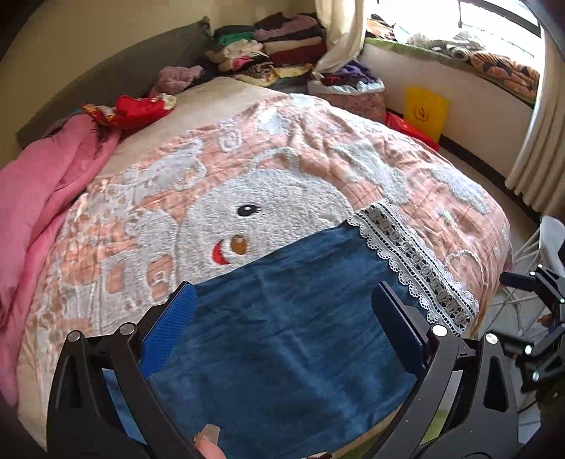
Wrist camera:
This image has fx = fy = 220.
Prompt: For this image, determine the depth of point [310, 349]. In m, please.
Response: 0.182 m

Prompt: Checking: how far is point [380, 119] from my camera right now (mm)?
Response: 1272 mm

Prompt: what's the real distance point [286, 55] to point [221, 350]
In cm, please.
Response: 181.7 cm

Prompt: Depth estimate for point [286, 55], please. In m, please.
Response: 1.303 m

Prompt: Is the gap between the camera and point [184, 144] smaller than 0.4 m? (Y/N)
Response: N

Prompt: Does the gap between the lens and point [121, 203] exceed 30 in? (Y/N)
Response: N

